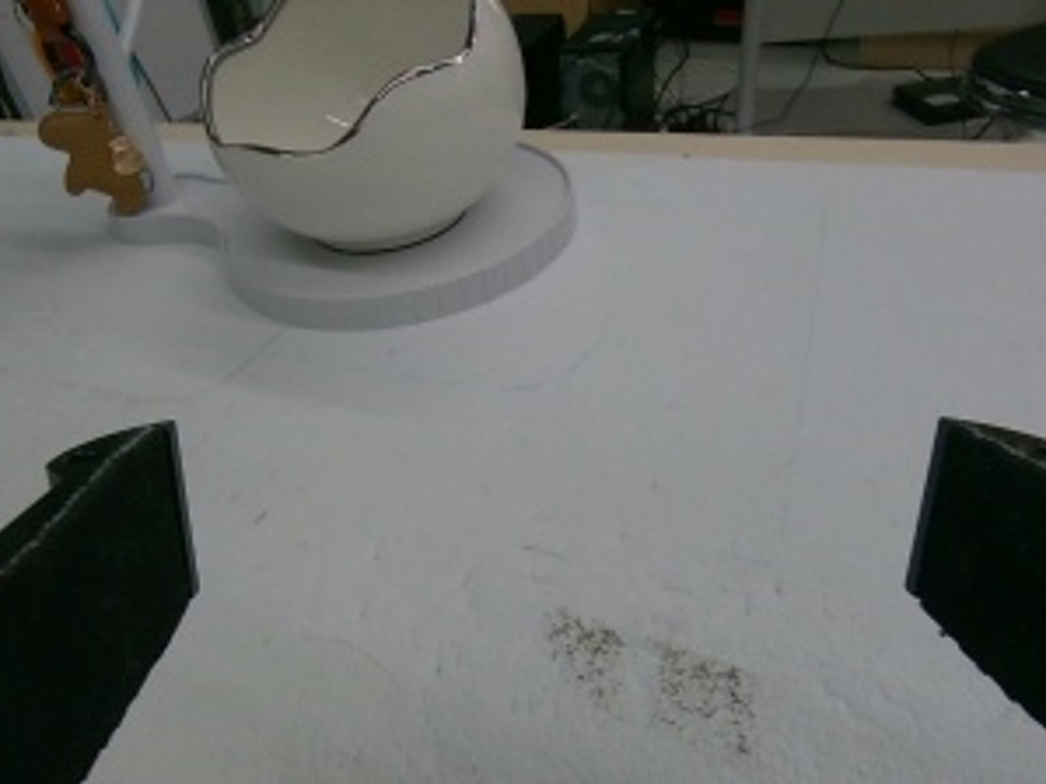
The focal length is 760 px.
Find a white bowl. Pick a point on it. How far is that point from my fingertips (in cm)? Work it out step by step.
Where the fingertips would meet: pixel (528, 463), depth ≈ 11.2 cm
White bowl: pixel (379, 113), depth ≈ 26.5 cm
Forward = object depth - fingertip depth = 26.5 - 11.2 = 15.3 cm
Right of the fingertips ≈ -4.0 cm
Down from the fingertips ≈ -11.3 cm
Distance = √(forward² + right² + down²) = √(15.3² + (-4.0)² + (-11.3)²) = 19.4 cm
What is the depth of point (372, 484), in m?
0.240
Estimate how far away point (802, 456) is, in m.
0.224
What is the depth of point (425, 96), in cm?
26.7
